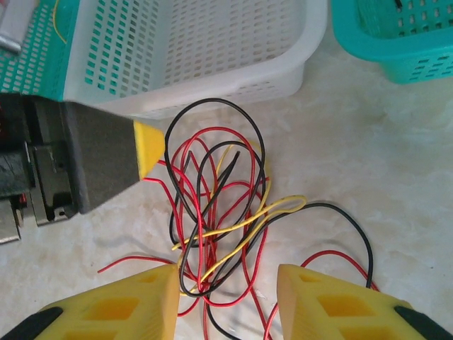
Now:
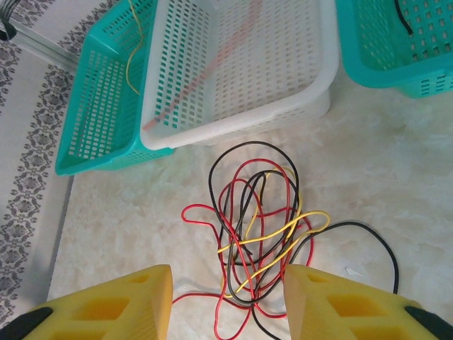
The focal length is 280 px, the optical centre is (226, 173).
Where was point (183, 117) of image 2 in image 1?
[125, 81]
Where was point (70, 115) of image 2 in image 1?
out of view
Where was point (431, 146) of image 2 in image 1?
[411, 141]
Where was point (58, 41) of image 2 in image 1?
out of view
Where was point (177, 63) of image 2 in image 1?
[119, 11]
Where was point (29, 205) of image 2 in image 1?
out of view
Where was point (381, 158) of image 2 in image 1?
[356, 150]
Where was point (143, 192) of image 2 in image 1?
hidden
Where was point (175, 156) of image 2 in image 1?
hidden
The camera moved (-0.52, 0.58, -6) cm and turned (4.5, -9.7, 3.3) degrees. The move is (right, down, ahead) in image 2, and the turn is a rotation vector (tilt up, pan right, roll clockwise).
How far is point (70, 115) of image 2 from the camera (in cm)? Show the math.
Same point in image 1: out of view, so can't triangulate
Estimated depth ≈ 56.1 cm
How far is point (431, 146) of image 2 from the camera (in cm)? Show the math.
Same point in image 1: (411, 141)
Lens distortion: small
Corrected for the turn = (411, 141) rotated by (-4.5, 9.7, -3.3) degrees = (485, 147)
Disparity in x = 485 − 431 = 54 px
Pixels from centre = 485 − 226 = 259 px
Depth = (focal length × move right − pixels from centre × move ahead) ÷ disparity = (280 × (-0.52) − 259 × (-6)) ÷ 54 = (-145.6 − (-1554)) ÷ 54 = 1408.4 ÷ 54 = 26.1 cm
